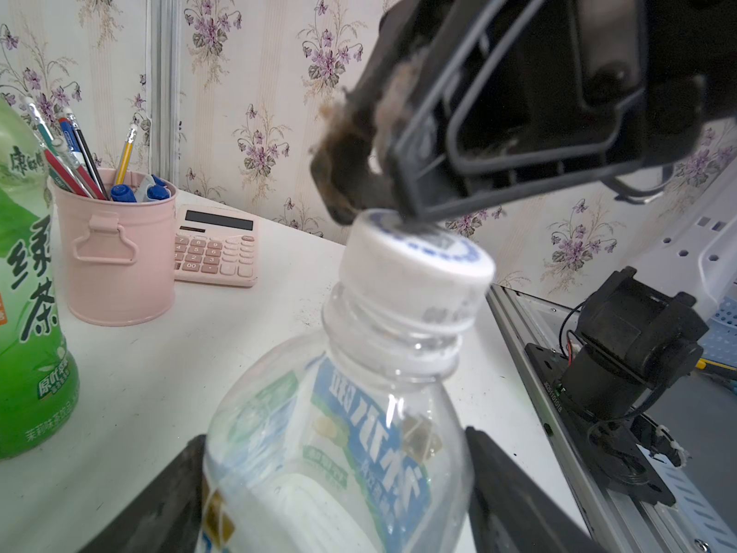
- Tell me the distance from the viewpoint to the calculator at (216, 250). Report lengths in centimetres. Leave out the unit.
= 40.9
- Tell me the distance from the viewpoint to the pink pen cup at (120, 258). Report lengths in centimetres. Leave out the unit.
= 24.7
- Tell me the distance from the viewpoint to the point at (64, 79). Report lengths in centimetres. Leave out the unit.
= 42.8
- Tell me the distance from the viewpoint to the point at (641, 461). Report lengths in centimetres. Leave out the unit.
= 33.2
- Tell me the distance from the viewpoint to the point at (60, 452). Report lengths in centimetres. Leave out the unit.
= 17.7
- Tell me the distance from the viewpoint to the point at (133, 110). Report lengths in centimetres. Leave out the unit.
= 55.7
